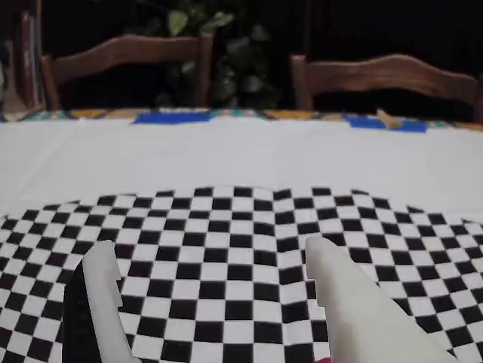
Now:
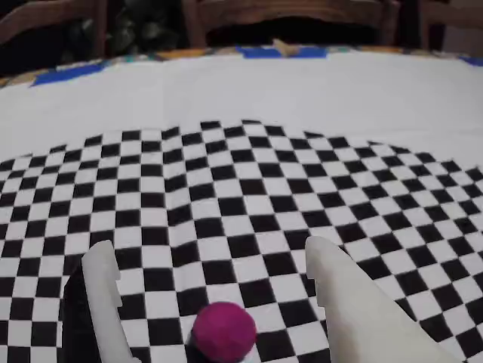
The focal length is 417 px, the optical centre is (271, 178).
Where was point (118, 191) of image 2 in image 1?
[231, 245]
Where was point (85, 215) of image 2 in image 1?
[196, 263]
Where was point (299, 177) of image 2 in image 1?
[402, 249]
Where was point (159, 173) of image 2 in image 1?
[271, 233]
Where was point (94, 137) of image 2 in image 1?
[205, 188]
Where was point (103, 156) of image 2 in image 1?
[214, 208]
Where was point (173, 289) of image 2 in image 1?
[282, 342]
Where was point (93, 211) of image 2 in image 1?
[205, 261]
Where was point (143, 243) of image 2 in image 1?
[255, 298]
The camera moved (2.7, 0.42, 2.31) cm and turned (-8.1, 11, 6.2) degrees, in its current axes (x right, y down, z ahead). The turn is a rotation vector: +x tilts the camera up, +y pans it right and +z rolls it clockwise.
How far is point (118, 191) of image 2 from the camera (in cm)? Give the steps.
Match in image 1: (231, 245)
Lens distortion: too large to triangulate
Depth by eye ≈ 31.6 cm
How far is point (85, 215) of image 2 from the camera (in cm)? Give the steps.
Match in image 1: (196, 263)
Lens distortion: too large to triangulate
Depth by eye ≈ 29.1 cm
